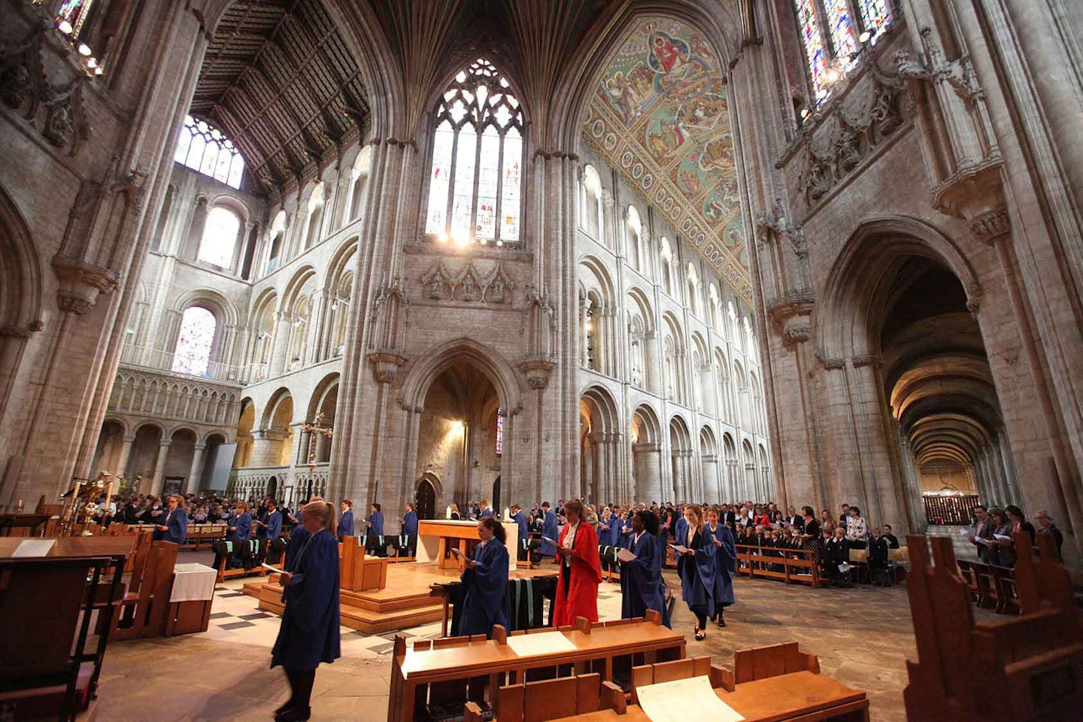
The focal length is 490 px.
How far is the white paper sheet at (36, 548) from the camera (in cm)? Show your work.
Endpoints: (11, 557), (56, 540)
Actual span: about 25.0 cm
Apparent span = sqrt((56 - 11)^2 + (557 - 540)^2) = 48 px
Depth = focal length * actual span / apparent span = 490 * 25.0 / 48 = 255.2 cm
